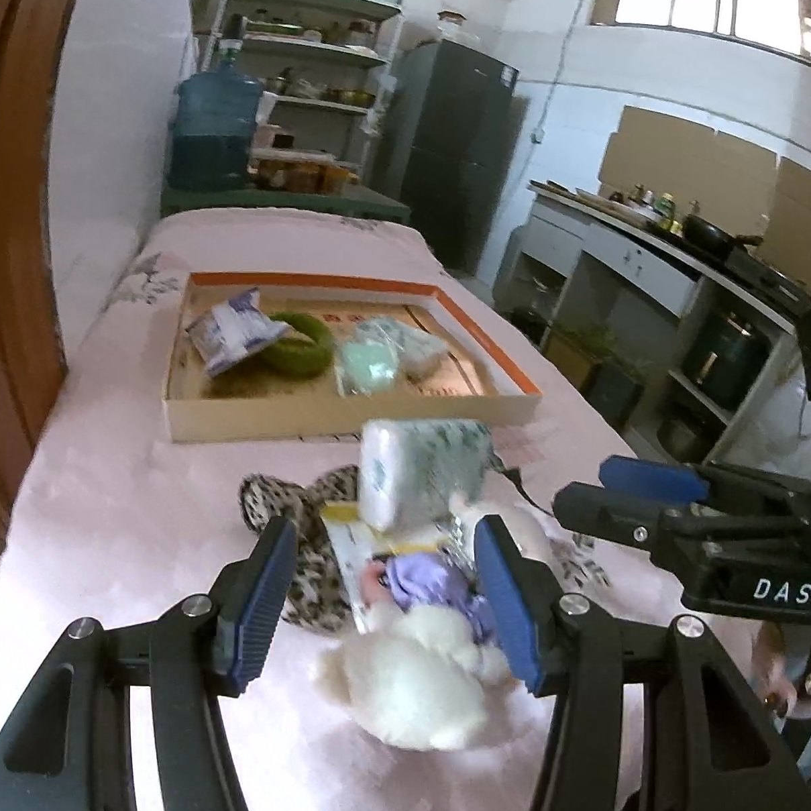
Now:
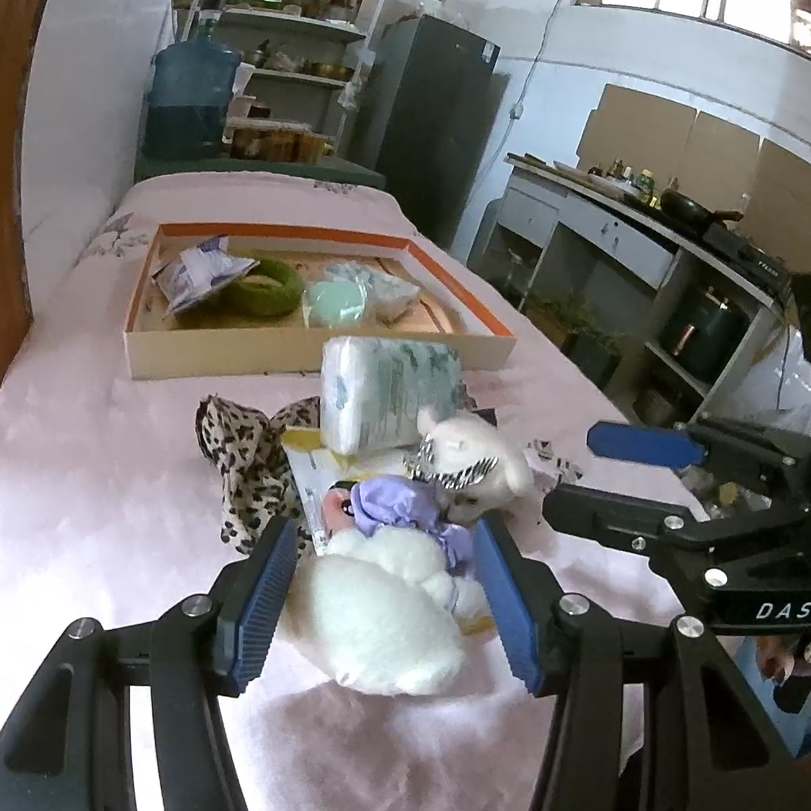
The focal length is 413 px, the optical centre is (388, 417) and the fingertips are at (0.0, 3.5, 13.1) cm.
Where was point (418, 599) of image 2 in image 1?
[448, 668]
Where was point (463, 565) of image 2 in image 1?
[487, 635]
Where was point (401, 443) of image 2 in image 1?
[433, 516]
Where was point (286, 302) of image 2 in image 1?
[318, 361]
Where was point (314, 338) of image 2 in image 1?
[348, 405]
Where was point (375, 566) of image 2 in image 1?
[411, 640]
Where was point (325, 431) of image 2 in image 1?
[361, 506]
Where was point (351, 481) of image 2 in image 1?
[387, 553]
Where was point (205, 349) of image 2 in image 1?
[243, 415]
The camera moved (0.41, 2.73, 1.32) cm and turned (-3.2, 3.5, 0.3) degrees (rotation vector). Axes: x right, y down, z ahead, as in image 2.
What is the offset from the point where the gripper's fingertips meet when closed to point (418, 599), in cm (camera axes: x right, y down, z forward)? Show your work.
In image 1: (448, 668)
Lens distortion: too large to triangulate
Depth ≈ 10.9 cm
Right of the camera ≈ 0.8 cm
Down from the camera ≈ 5.2 cm
From the fingertips = (right, down, depth) − fingertips = (0.8, 5.2, 10.9) − (0.0, 3.5, 13.1) = (0.8, 1.7, -2.2) cm
Would the fingertips close on that exact spot? maybe
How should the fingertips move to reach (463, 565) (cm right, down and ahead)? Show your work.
In image 1: (487, 635)
Lens distortion: too large to triangulate
Depth ≈ 14.4 cm
Right of the camera ≈ 2.7 cm
Down from the camera ≈ 5.5 cm
From the fingertips = (right, down, depth) − fingertips = (2.7, 5.5, 14.4) − (0.0, 3.5, 13.1) = (2.7, 2.0, 1.3) cm
Would the fingertips close on that exact spot? no
